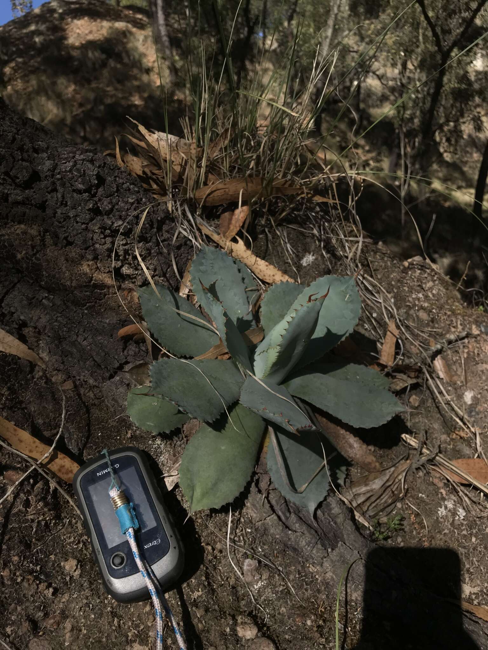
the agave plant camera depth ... 40.4 centimeters.
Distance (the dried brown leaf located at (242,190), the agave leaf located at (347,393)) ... 21.8 centimeters.
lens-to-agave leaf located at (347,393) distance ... 40.6 centimeters.
